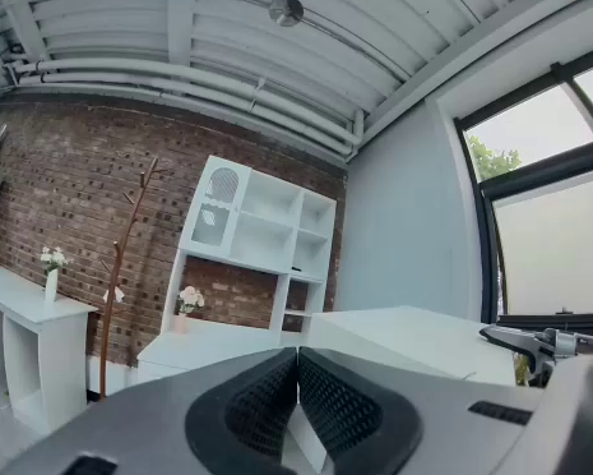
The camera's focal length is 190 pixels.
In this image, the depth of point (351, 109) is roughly 1.8 m.
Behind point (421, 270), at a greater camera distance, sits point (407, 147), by 0.3 m.
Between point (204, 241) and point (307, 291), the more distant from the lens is point (307, 291).
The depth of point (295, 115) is 1.7 m.
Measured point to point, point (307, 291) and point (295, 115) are 1.6 m apart.
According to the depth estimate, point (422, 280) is 1.0 m from the camera.
